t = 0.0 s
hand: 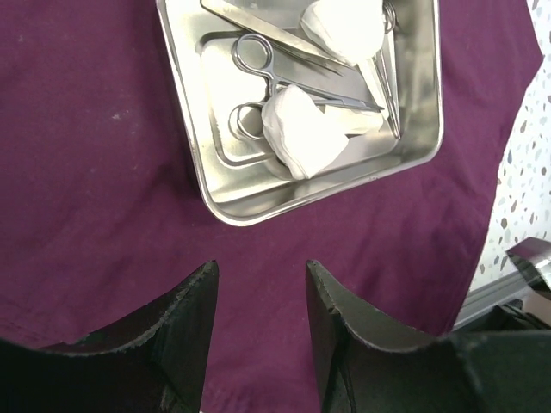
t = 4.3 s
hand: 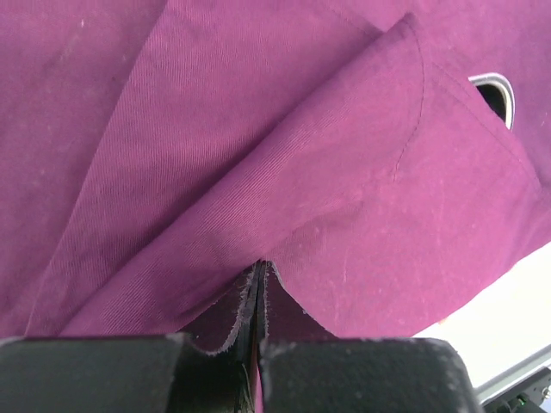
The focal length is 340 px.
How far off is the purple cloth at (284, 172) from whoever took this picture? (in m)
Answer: 0.128
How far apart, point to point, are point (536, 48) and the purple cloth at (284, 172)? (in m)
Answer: 0.265
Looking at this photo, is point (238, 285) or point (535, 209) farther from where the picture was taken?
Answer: point (535, 209)
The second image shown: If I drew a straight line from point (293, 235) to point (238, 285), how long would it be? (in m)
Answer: 0.053
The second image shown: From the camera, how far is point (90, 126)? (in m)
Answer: 0.140
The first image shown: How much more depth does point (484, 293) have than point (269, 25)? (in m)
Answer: 0.267
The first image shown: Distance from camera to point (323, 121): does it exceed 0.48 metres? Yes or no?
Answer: no
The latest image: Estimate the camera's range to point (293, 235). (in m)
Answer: 0.158
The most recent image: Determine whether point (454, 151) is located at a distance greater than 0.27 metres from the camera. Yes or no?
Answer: no
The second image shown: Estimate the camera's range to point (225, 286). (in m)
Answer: 0.135
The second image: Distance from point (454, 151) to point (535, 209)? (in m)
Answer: 0.123
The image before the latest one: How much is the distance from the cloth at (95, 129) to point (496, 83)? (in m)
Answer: 0.466
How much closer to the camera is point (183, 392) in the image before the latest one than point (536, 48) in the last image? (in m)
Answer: 0.172
